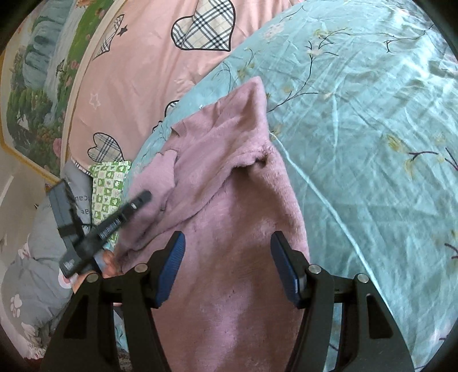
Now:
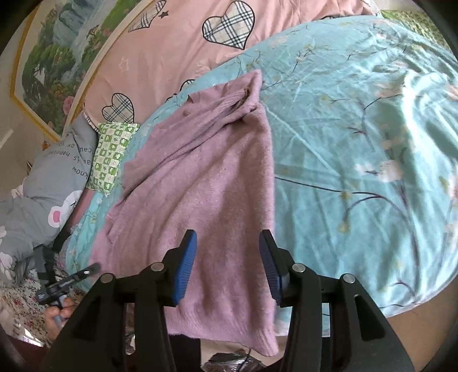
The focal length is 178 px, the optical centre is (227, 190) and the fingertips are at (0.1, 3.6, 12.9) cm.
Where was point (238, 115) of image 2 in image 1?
[240, 168]
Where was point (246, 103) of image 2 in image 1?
[248, 146]
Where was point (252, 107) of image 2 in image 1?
[259, 154]
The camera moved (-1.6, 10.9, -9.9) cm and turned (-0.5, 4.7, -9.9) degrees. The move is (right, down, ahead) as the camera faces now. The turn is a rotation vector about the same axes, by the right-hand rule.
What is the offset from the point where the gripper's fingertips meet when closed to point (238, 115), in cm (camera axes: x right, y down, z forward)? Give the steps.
In image 1: (240, 168)
Lens distortion: too large to triangulate
Estimated depth ≈ 28.4 cm
Right of the camera ≈ 1.9 cm
Down from the camera ≈ -12.8 cm
From the fingertips = (right, down, depth) − fingertips = (1.9, -12.8, 28.4) − (0.1, 3.6, 12.9) = (1.8, -16.4, 15.5) cm
Between the fingers? no
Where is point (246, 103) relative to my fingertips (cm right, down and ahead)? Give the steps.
In image 1: (248, 146)
Lens distortion: too large to triangulate
Estimated depth ≈ 28.1 cm
Right of the camera ≈ 3.3 cm
Down from the camera ≈ -15.0 cm
From the fingertips = (right, down, depth) − fingertips = (3.3, -15.0, 28.1) − (0.1, 3.6, 12.9) = (3.2, -18.6, 15.2) cm
Between the fingers? no
